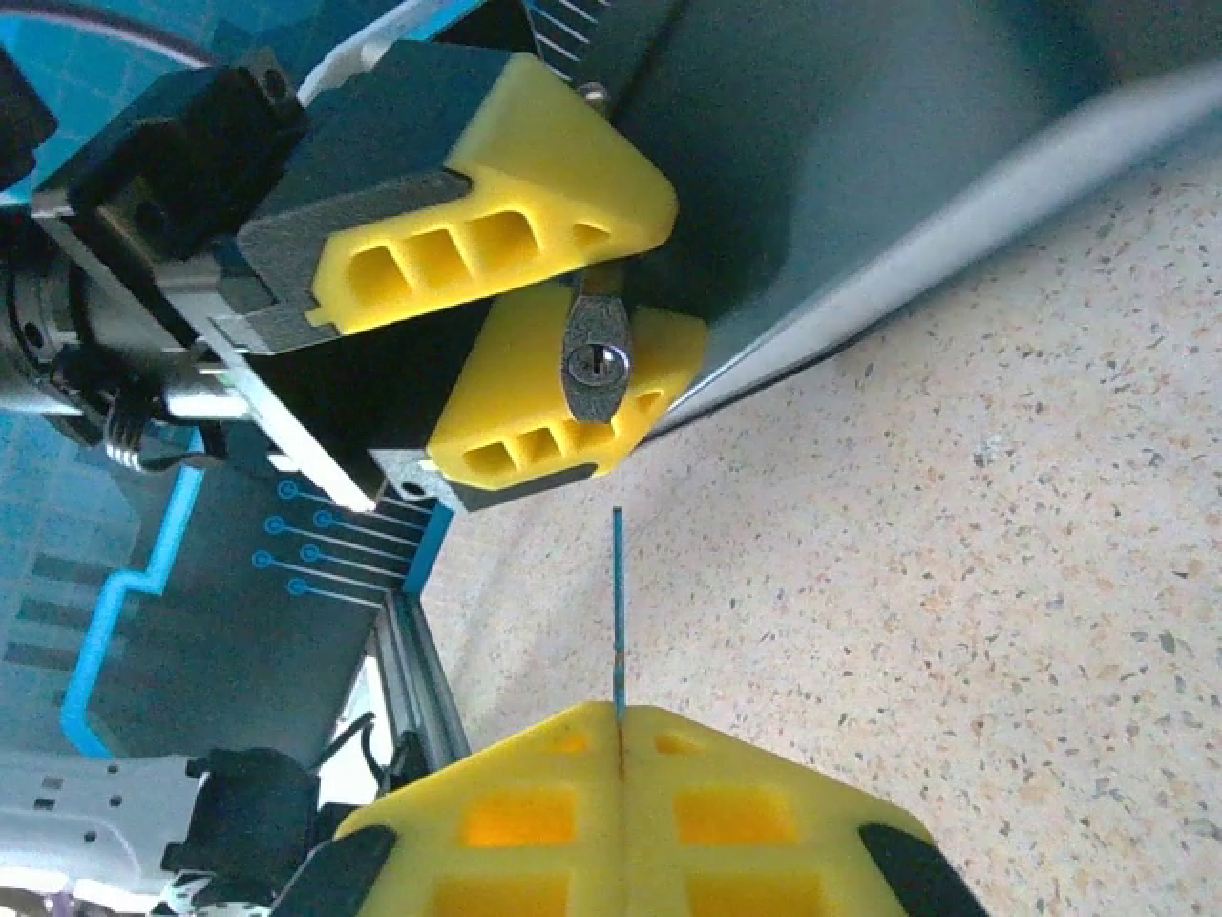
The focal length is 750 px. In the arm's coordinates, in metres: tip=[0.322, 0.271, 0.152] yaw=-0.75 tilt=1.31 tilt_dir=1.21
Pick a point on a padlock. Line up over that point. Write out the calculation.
Padlock: pixel (596, 360)
Spot straight below the gripper: (1173, 853)
Error right in the image ≈ -0.006 m
Error up in the image ≈ 0.071 m
Image right, in the arm's axes = (cos(yaw), sin(yaw)) = (cos(-0.75), sin(-0.75)) = (0.732, -0.682)
Image up, in the arm's axes = (-sin(yaw), cos(yaw)) = (0.682, 0.732)
Move = error right × image right + error up × image up = -0.006 × (0.732, -0.682) + 0.071 × (0.682, 0.732) = (0.044, 0.056) m
Target = tip + move = (0.322, 0.271) + (0.044, 0.056) = (0.366, 0.327) m
Distance to move = √(0.044² + 0.056²) = 0.071 m
Lined up before the move (within 0.02 m)? 0.071 ≥ 0.02, so no
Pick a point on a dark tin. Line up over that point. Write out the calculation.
Dark tin: pixel (842, 153)
Spot straight below the gripper: (1173, 853)
Error right in the image ≈ 0.043 m (measured parallel to the ground, though from here the point appears left of the landing spot)
Error up in the image ≈ 0.089 m
Image right, in the arm's axes = (cos(yaw), sin(yaw)) = (cos(-0.75), sin(-0.75)) = (0.732, -0.682)
Image up, in the arm's axes = (-sin(yaw), cos(yaw)) = (0.682, 0.732)
Move = error right × image right + error up × image up = 0.043 × (0.732, -0.682) + 0.089 × (0.682, 0.732) = (0.092, 0.036) m
Target = tip + move = (0.322, 0.271) + (0.092, 0.036) = (0.414, 0.307) m
Distance to move = √(0.092² + 0.036²) = 0.099 m
Lined up before the move (within 0.02 m)? 0.099 ≥ 0.02, so no
